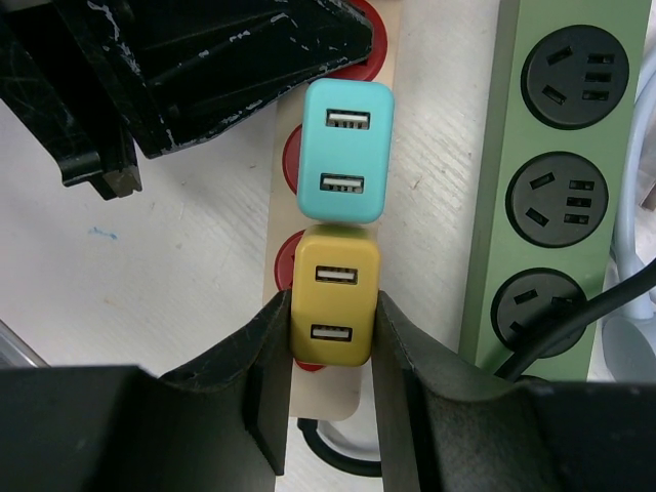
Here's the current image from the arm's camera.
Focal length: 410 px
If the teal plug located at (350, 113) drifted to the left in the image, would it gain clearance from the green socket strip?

yes

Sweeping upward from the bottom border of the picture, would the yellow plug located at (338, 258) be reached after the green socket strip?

no

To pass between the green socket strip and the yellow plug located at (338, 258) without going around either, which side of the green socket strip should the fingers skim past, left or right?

left

